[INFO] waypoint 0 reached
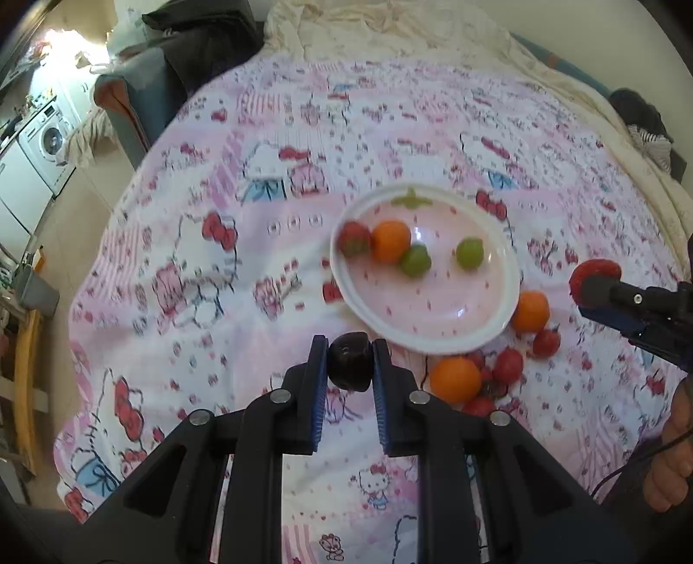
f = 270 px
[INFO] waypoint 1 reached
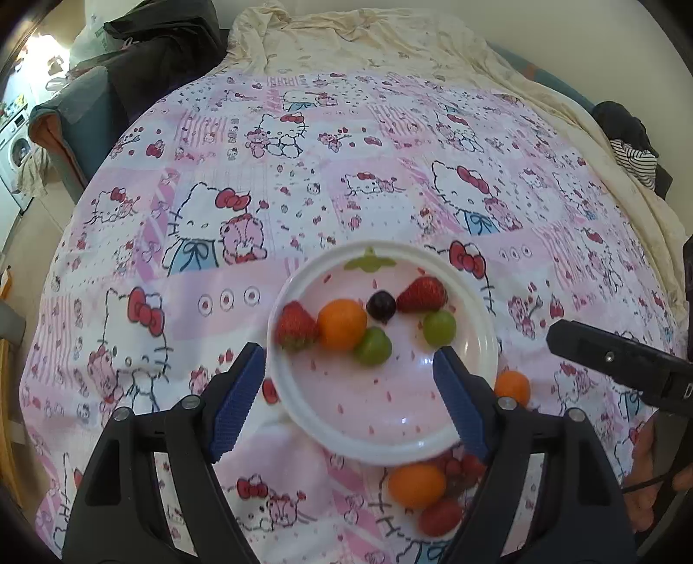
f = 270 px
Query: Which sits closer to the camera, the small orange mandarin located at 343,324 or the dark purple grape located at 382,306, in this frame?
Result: small orange mandarin
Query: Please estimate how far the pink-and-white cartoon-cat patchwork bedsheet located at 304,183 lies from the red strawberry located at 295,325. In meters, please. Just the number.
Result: 0.19
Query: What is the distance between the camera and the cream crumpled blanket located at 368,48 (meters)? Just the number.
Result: 0.80
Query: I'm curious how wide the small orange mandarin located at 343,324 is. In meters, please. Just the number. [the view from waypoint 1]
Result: 0.04
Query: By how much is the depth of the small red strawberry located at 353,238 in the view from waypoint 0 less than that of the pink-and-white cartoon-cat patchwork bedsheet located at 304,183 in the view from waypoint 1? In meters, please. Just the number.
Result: 0.07
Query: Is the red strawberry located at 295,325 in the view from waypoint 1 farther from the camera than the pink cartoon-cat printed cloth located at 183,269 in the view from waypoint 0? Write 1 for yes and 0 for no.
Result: 0
